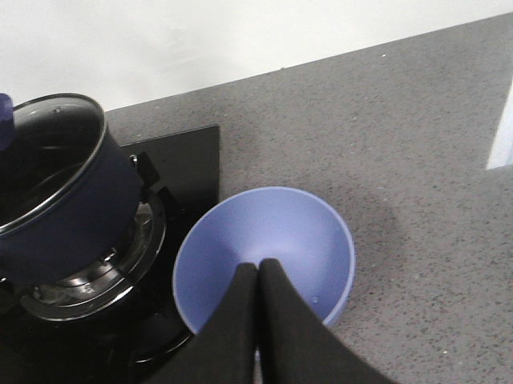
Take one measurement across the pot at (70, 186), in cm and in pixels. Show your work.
Real span ≈ 17.6 cm
Edges: (70, 94), (70, 274)
Apparent span = 274 - 94 = 180 px
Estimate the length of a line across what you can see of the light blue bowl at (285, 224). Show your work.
Real span ≈ 14.8 cm
Edges: (175, 263), (354, 253)
Apparent span = sqrt((354 - 175)^2 + (263 - 253)^2) = 179 px
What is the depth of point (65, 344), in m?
0.384
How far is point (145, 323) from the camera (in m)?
0.381
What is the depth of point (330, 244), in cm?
35.1
